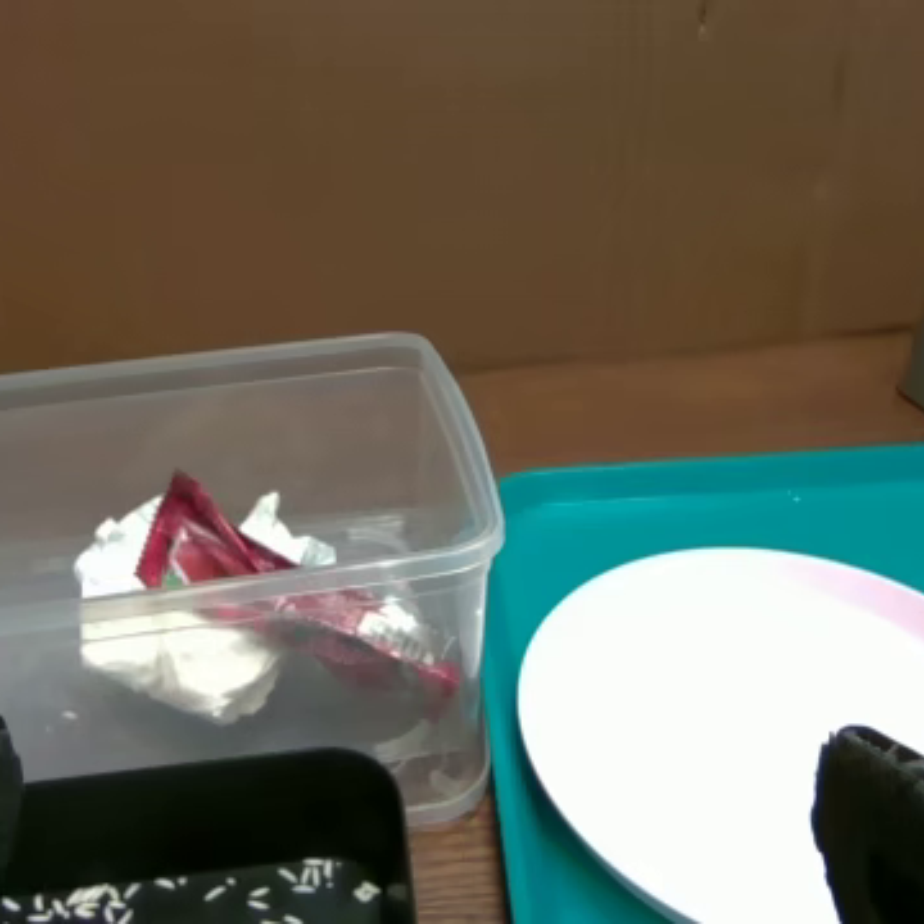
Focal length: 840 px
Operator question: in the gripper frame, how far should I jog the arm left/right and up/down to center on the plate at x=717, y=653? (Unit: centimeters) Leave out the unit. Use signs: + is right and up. [+12.0, -14.4]
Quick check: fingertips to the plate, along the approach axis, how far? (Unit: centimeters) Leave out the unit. 19.7
